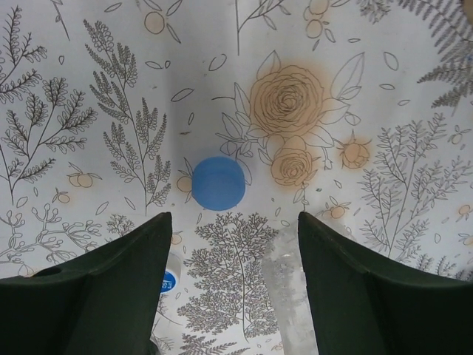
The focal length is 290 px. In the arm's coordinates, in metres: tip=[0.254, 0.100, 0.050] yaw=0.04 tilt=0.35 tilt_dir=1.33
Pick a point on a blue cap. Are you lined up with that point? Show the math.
Blue cap: pixel (217, 177)
Where the gripper would land: (230, 191)
Error right in the picture ≈ -0.007 m
Error up in the picture ≈ 0.008 m
Picture right, in the arm's axes = (cos(yaw), sin(yaw)) = (cos(0.04), sin(0.04)) = (0.999, 0.040)
Picture up, in the arm's axes = (-sin(yaw), cos(yaw)) = (-0.040, 0.999)
Move = error right × picture right + error up × picture up = -0.007 × (0.999, 0.040) + 0.008 × (-0.040, 0.999) = (-0.007, 0.008) m
New position = tip + move = (0.254, 0.100) + (-0.007, 0.008) = (0.247, 0.108) m
Length of the move = √((-0.007)² + 0.008²) = 0.011 m
Lined up (within 0.02 m)? 0.011 < 0.02, so yes
